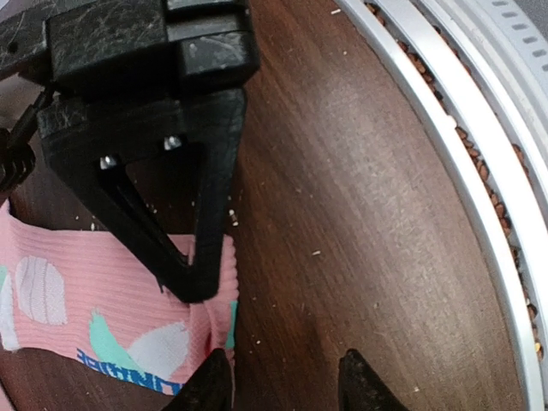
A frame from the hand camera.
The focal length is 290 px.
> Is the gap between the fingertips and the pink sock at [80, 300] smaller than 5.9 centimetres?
Nope
